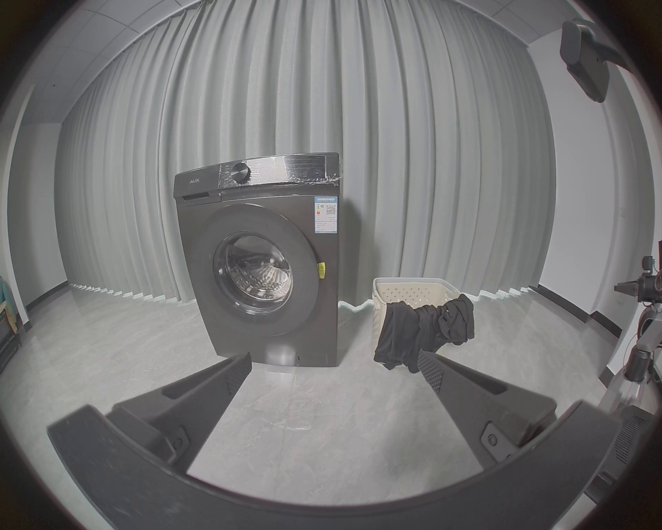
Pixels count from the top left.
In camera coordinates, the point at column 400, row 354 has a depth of 614 mm.
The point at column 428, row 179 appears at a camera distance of 937 mm.
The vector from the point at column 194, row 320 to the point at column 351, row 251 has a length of 1152 mm.
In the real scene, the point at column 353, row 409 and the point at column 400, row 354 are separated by 271 mm, point to point.
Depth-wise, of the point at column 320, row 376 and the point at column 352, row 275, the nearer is the point at column 320, row 376.
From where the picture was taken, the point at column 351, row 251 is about 1113 mm away.
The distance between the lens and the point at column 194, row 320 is 1011 mm.
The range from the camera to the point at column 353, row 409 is 546 mm.
